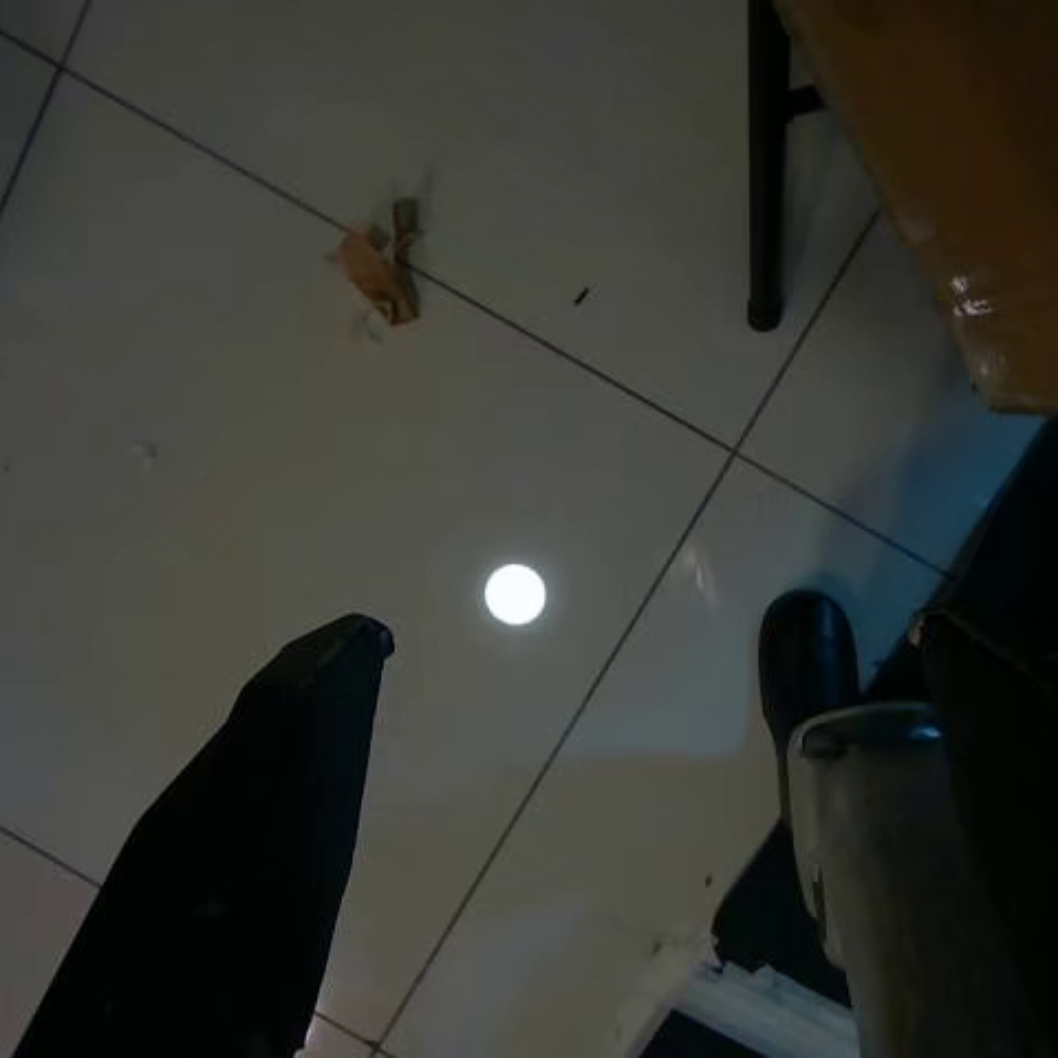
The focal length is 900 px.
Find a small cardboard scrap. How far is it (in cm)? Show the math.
Position in the image: (373, 263)
Opposite edges: (336, 262), (406, 262)
Span in the image = 406 - 336 = 70 px
Real span: about 5.3 cm
Depth = focal length * real span / span in the image = 900 * 5.3 / 70 = 68.1 cm
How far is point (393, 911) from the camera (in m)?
0.75
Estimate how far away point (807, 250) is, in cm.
63.1
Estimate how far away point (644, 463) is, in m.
0.67
